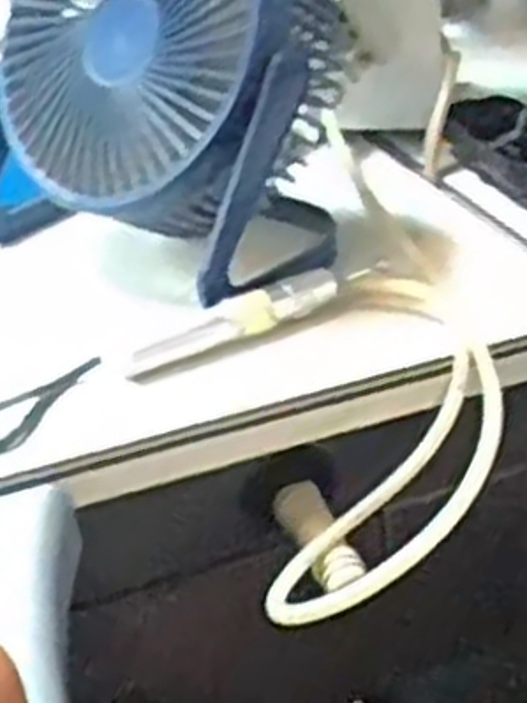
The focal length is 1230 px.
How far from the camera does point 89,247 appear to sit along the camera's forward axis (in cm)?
64.6

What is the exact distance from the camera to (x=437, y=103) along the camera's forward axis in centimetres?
74.7

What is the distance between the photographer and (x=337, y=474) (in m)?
0.56

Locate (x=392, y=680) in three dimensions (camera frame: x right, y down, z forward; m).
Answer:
(0.095, 0.244, 0.897)

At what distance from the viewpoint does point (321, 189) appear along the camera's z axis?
77.5 centimetres

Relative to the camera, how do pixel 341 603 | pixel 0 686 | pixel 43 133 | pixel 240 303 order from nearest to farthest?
1. pixel 0 686
2. pixel 341 603
3. pixel 240 303
4. pixel 43 133

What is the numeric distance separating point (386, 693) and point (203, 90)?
0.52 metres

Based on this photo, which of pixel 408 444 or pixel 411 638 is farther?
pixel 411 638

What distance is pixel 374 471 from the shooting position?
567 millimetres

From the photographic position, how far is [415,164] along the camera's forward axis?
2.448ft

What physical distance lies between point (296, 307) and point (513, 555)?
1.149 ft

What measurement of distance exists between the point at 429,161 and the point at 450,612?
0.33 metres

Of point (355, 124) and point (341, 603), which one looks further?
point (355, 124)

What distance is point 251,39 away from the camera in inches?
21.49

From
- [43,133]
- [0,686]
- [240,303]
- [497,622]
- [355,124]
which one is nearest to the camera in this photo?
[0,686]

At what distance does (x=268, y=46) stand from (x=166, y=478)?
199mm

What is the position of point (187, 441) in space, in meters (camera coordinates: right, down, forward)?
(-0.031, 0.037, 0.511)

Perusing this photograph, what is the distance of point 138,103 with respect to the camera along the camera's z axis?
22.90 inches

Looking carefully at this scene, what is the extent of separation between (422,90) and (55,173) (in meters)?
0.25

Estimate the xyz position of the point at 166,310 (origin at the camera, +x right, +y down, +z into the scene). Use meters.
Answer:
(-0.046, -0.019, 0.596)

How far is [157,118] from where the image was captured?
57.4cm

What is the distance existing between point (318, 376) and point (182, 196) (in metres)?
0.10

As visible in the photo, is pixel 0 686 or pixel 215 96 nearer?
pixel 0 686
